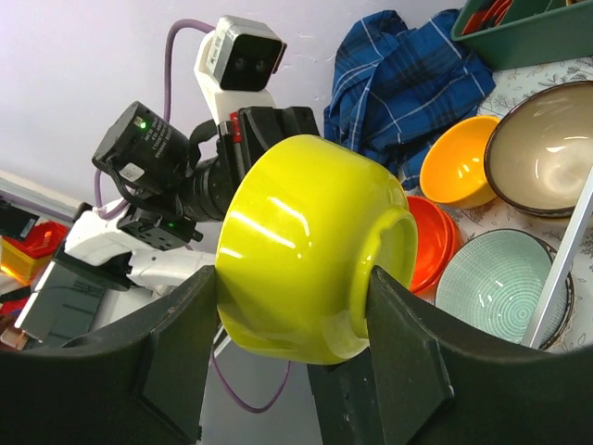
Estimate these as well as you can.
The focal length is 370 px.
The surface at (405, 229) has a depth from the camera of 0.18 m.
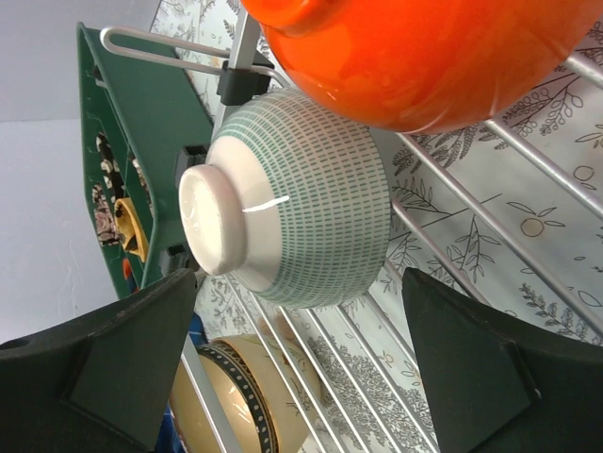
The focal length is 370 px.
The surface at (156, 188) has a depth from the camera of 0.28 m.
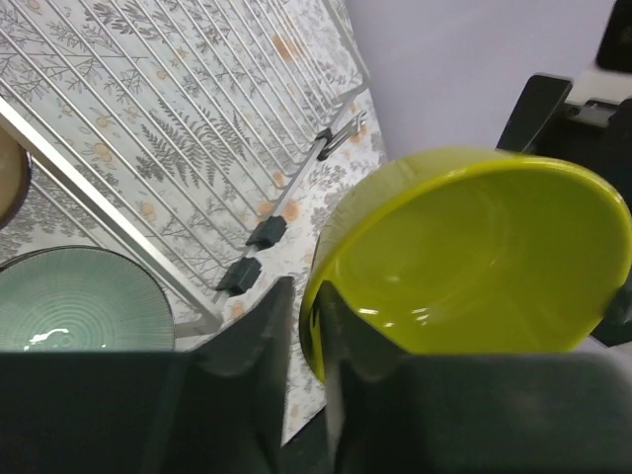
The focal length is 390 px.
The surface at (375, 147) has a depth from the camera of 0.71 m.
